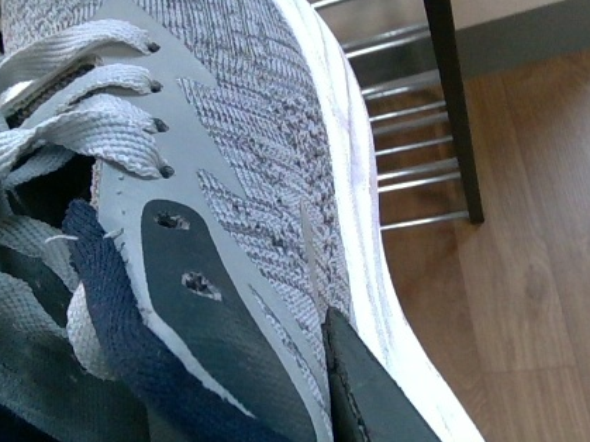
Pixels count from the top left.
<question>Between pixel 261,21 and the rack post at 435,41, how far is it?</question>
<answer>29.4 cm.</answer>
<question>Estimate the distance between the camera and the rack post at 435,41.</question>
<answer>39.6 cm.</answer>
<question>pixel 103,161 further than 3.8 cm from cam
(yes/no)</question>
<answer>Yes.</answer>
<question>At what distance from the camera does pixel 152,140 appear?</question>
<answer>9.0 cm.</answer>
